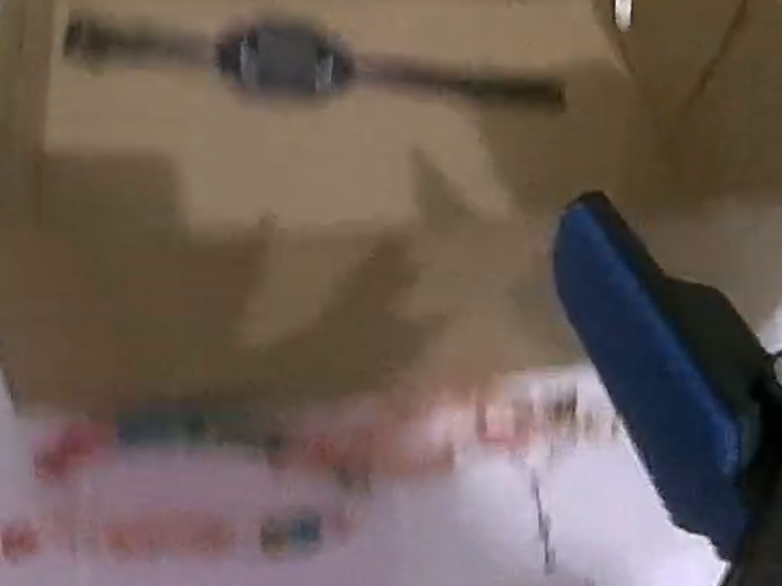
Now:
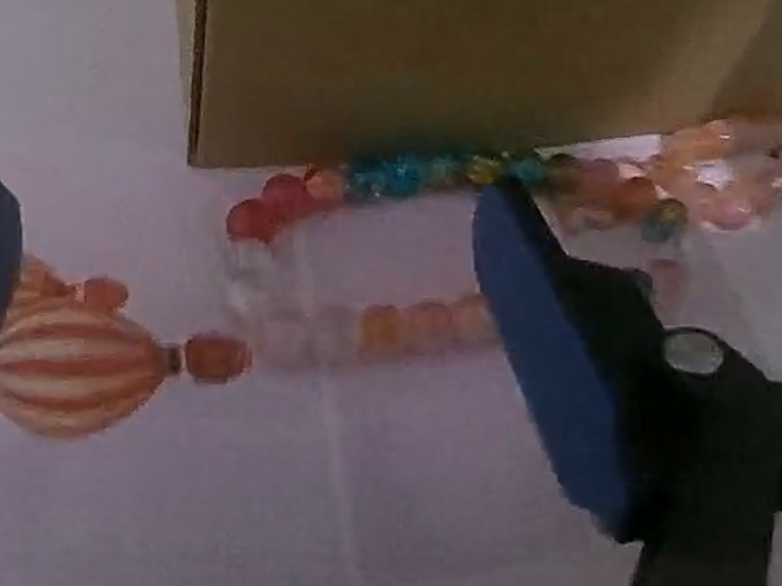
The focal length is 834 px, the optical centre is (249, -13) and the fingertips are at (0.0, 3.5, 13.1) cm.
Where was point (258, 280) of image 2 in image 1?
[54, 496]
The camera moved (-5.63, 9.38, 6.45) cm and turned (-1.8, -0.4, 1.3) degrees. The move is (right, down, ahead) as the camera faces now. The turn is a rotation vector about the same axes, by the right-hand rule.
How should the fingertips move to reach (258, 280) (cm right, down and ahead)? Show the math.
Match in image 1: (54, 496)
Lens distortion: too large to triangulate
Estimated depth ≈ 15.6 cm
Right of the camera ≈ 0.2 cm
Down from the camera ≈ 5.7 cm
From the fingertips = (right, down, depth) − fingertips = (0.2, 5.7, 15.6) − (0.0, 3.5, 13.1) = (0.2, 2.2, 2.5) cm
Between the fingers? no
